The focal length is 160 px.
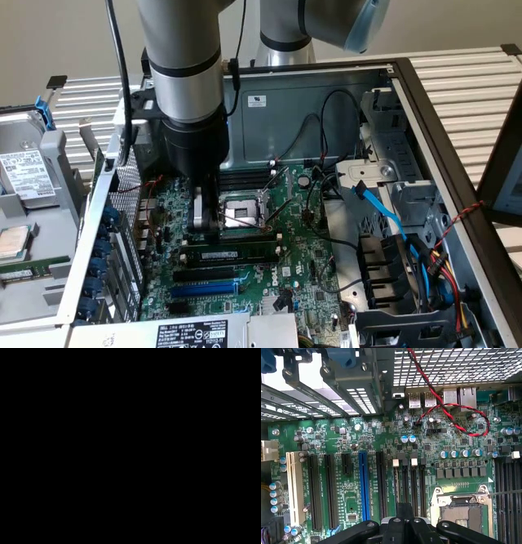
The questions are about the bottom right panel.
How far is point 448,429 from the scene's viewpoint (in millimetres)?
197

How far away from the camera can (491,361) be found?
117 millimetres

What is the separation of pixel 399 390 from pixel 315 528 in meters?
0.186

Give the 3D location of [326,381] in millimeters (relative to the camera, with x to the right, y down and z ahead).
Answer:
(-36, -36, 88)

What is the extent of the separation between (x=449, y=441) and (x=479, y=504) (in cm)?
8.6

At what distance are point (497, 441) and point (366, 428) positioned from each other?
16.3 centimetres

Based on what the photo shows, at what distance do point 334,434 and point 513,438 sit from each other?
0.727 ft

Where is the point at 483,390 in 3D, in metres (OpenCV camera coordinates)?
(0.106, -0.065, 0.182)

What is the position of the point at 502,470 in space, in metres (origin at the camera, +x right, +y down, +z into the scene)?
(0.136, 0.027, 0.194)

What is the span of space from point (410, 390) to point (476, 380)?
65 mm

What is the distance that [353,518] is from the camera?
199 millimetres

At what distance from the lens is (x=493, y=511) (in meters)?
0.198

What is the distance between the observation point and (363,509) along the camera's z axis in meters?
0.190

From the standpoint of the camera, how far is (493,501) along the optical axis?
19.8 cm

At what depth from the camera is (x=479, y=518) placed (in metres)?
0.198

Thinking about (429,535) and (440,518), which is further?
(440,518)

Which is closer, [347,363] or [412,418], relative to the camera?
[347,363]

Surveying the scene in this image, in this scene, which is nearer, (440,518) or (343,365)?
(343,365)

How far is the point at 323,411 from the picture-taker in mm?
166

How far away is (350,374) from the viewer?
0.085 meters

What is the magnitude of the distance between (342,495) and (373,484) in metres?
0.041
